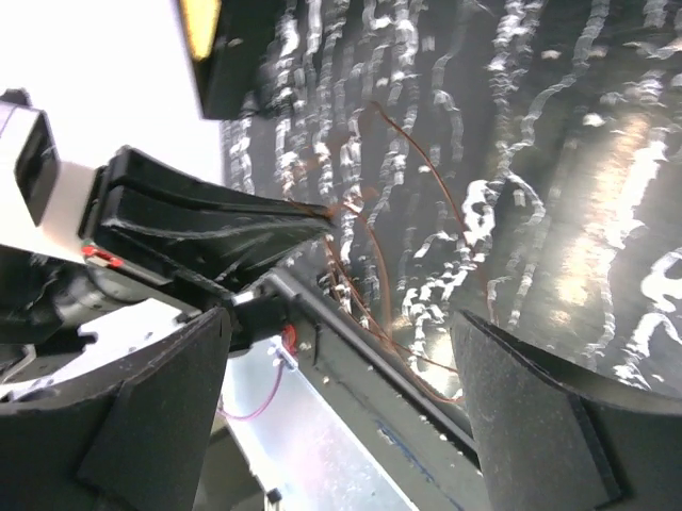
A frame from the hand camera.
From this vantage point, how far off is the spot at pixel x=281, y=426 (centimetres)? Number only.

75.6

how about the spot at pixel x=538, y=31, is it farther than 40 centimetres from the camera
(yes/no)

no

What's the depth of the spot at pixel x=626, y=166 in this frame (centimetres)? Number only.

22.8

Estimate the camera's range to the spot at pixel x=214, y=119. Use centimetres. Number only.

57.0

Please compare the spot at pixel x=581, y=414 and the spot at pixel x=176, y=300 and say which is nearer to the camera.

spot at pixel x=581, y=414

